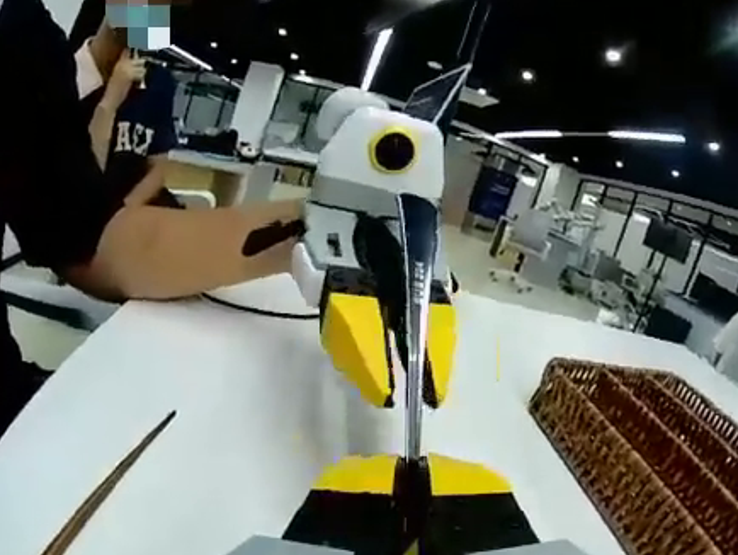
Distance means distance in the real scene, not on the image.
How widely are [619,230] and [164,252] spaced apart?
238.22 inches

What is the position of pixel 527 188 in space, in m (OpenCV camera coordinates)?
(2.521, -1.470, 5.276)

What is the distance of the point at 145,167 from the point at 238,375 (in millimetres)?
705

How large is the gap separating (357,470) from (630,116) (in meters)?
5.060

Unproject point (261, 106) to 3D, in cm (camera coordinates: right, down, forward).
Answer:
(-187.3, -287.7, 542.0)

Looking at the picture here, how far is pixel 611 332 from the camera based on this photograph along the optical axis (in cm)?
62.1

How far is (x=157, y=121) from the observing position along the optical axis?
68.7 cm

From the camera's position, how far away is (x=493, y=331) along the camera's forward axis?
463 millimetres

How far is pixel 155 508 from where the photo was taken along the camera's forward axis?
0.124 meters

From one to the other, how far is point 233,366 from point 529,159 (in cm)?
599.5

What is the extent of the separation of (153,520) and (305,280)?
14.4cm

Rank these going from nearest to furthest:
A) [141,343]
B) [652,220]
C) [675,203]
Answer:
[141,343] < [652,220] < [675,203]

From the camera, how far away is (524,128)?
493.3cm

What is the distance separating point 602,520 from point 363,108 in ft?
1.008

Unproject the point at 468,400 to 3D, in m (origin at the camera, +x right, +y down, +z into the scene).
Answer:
(0.084, 0.106, 0.288)

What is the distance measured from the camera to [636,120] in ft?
10.874

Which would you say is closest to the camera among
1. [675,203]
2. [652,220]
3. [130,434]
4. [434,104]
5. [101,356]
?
[130,434]

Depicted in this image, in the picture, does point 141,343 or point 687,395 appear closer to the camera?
point 141,343

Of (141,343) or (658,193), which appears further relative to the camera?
(658,193)

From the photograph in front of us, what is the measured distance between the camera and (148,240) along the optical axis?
11.86 inches

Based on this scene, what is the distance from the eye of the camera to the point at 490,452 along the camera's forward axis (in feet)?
0.748

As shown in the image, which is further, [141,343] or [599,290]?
[599,290]

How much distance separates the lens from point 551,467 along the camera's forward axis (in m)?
0.217
